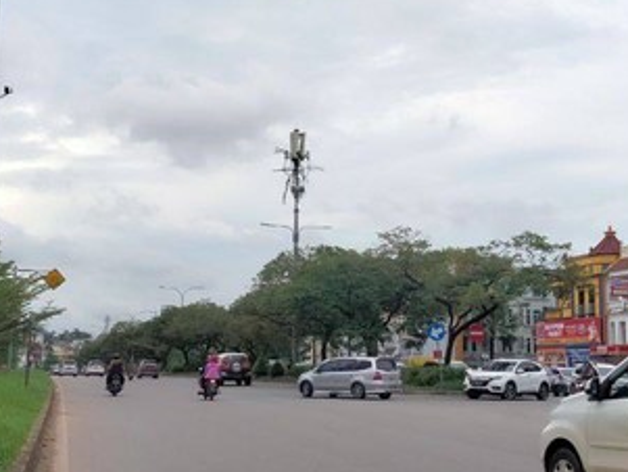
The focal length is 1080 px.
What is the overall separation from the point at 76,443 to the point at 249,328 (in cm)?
5980

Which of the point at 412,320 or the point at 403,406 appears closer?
the point at 403,406

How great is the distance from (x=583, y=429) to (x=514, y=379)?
30.8 metres

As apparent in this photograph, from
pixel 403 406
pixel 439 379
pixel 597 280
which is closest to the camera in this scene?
pixel 403 406

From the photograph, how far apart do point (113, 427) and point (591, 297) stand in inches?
2223

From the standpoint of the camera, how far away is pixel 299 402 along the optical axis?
33.9 meters

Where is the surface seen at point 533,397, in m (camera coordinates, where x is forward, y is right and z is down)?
(42.20, 8.57, 6.32)

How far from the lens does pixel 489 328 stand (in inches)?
2211

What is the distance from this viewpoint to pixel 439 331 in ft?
158

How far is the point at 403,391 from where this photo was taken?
1756 inches

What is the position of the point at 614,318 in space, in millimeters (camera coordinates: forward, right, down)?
(68699, 19134, 5248)

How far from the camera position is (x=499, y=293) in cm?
4942

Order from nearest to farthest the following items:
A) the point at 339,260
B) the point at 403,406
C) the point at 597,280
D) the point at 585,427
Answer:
the point at 585,427 < the point at 403,406 < the point at 339,260 < the point at 597,280

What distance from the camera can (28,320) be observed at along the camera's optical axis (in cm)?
3887

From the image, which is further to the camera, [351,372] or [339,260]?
[339,260]

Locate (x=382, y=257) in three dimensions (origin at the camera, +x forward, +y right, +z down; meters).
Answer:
(54.28, 3.46, 1.10)

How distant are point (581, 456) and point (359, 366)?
29.5 meters

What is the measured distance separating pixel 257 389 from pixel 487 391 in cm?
1232

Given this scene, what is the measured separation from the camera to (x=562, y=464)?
976 cm

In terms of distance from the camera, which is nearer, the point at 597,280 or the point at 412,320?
the point at 412,320

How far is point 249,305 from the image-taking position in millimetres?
74970

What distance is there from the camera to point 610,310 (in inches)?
2715

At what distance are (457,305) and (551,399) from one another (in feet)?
40.2
